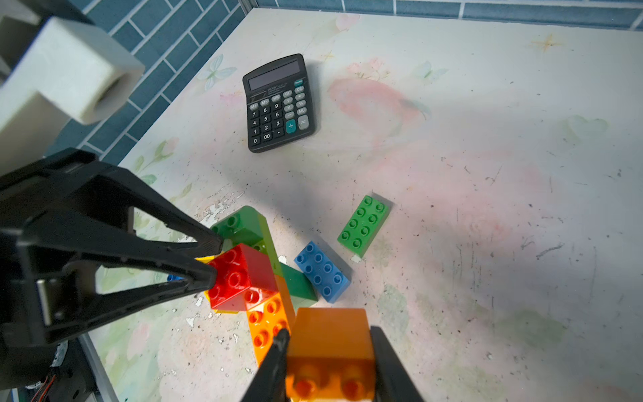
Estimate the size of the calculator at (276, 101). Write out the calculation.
True size ≈ 15.3 cm
Edge pixels: (271, 61), (283, 144)
Size in the image = sqrt((283 - 271)^2 + (144 - 61)^2) = 84 px
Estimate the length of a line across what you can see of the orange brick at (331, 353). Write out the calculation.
True size ≈ 2.9 cm
Edge pixels: (287, 352), (374, 355)
Size in the image = sqrt((374 - 287)^2 + (355 - 352)^2) = 87 px
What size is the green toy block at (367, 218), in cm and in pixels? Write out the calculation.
True size ≈ 6.5 cm
Edge pixels: (349, 249), (378, 201)
Size in the image = sqrt((378 - 349)^2 + (249 - 201)^2) = 56 px
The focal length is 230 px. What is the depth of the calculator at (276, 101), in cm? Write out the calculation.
Distance from the camera = focal length * true size / size in the image = 230 * 15.3 / 84 = 41.9 cm
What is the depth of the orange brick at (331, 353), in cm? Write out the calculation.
Distance from the camera = focal length * true size / size in the image = 230 * 2.9 / 87 = 7.7 cm
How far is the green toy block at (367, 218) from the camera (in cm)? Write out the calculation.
Distance from the camera = focal length * true size / size in the image = 230 * 6.5 / 56 = 26.7 cm
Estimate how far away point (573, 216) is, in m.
0.230
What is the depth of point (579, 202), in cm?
23.3
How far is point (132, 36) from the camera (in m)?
0.513
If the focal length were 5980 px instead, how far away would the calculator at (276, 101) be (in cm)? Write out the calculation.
Distance from the camera = focal length * true size / size in the image = 5980 * 15.3 / 84 = 1089.2 cm
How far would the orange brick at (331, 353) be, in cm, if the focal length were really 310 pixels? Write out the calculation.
Distance from the camera = focal length * true size / size in the image = 310 * 2.9 / 87 = 10.3 cm
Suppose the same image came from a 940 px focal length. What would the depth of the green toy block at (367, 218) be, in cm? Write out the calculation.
Distance from the camera = focal length * true size / size in the image = 940 * 6.5 / 56 = 109.1 cm
